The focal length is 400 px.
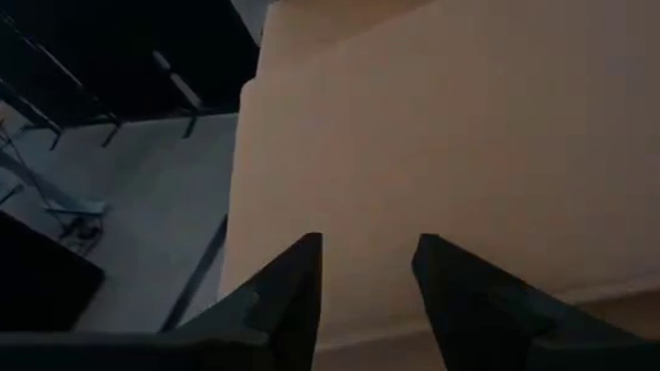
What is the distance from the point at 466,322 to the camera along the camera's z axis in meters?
0.08

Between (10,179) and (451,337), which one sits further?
(10,179)

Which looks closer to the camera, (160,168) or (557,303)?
(557,303)

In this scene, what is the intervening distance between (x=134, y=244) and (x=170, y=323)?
543 mm

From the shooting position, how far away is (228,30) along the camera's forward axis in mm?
1771

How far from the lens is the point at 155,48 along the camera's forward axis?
6.587 ft

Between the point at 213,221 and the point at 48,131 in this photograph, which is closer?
the point at 213,221

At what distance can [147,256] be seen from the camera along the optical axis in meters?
1.77

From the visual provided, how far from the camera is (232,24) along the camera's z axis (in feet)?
5.68

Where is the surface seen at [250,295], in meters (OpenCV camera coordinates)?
(-0.014, 0.019, 0.070)

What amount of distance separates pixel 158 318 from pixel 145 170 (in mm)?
997

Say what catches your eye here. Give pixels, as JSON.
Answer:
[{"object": "box", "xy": [477, 130]}]

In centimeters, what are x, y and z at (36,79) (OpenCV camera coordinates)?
(-190.1, -68.5, 256.2)

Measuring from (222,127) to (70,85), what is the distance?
112.9 centimetres

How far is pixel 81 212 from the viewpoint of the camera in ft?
6.88

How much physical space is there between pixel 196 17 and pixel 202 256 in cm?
105.4

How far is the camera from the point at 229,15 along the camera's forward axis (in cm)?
170.0

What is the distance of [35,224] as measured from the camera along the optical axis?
219.2 cm
